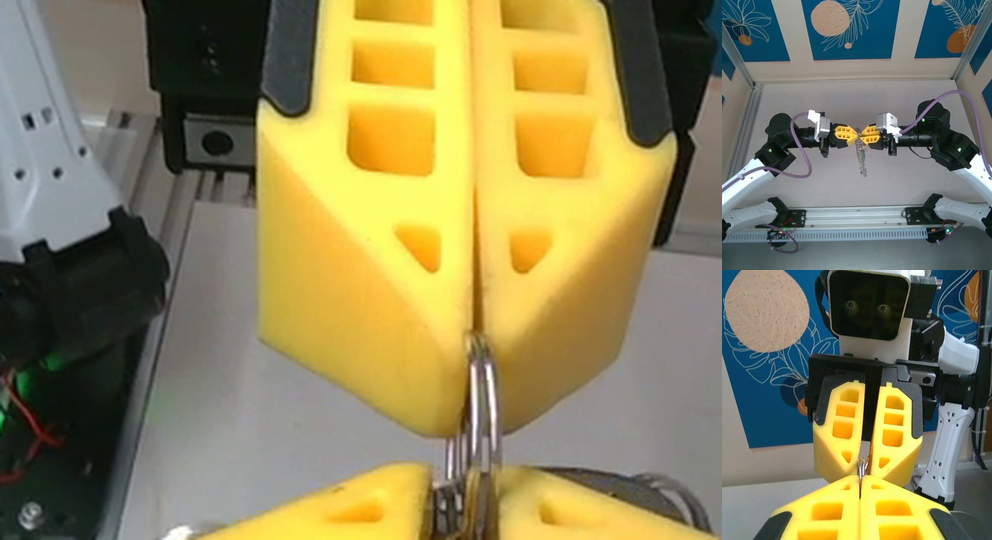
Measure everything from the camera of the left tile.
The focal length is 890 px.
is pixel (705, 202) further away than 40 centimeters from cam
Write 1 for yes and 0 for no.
1
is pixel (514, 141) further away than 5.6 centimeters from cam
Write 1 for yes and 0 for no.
1
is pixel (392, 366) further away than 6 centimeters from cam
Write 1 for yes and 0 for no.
1
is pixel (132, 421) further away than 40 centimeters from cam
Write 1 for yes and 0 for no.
1
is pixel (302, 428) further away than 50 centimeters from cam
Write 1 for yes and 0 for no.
1
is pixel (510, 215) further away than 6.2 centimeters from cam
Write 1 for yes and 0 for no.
1
